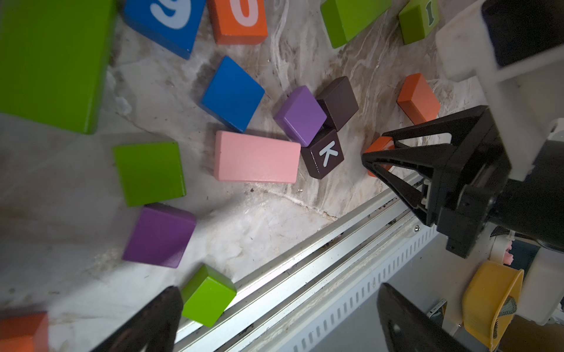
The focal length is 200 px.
(1) if the hand moves 2 inches straight ahead, does it still fall short of the block at pixel (149, 165)
Solution: no
(2) The block at pixel (149, 165), left of the hand or right of it?
Solution: left
(3) How far is the block at pixel (149, 165) displaced vertically from the end effector's aim, in the end effector frame?
Solution: 1.9 inches up
